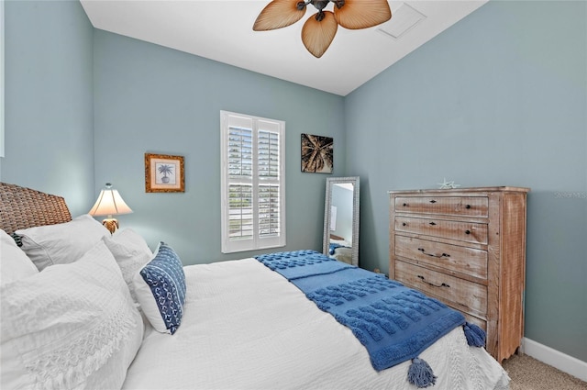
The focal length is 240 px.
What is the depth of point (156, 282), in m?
1.00
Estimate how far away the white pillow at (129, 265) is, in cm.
122.0
